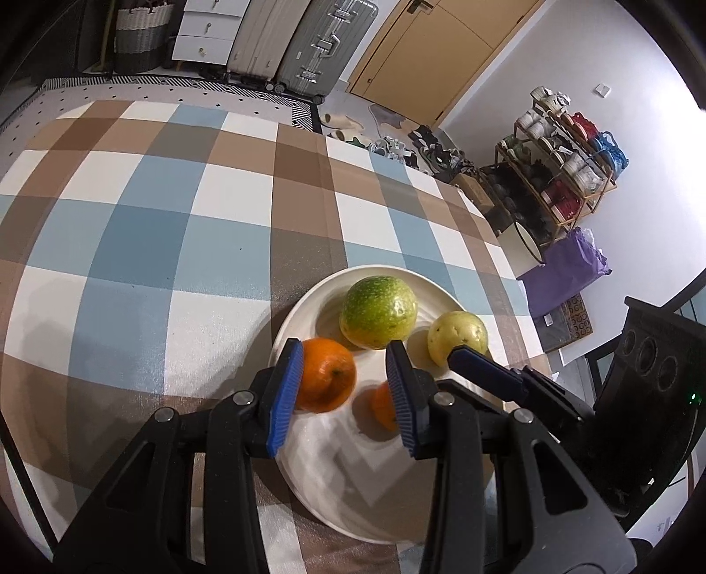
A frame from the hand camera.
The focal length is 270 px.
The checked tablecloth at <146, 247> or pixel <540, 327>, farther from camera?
pixel <540, 327>
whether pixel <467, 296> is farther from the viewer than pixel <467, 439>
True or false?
true
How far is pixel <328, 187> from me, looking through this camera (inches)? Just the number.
11.6
